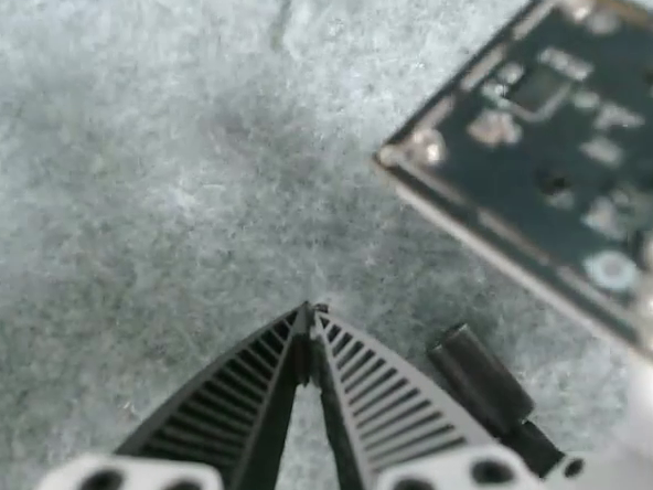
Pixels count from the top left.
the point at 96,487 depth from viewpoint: 3 inches
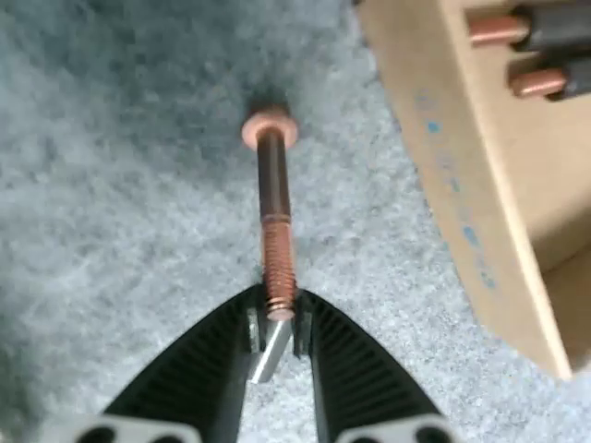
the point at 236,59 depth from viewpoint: 6 inches
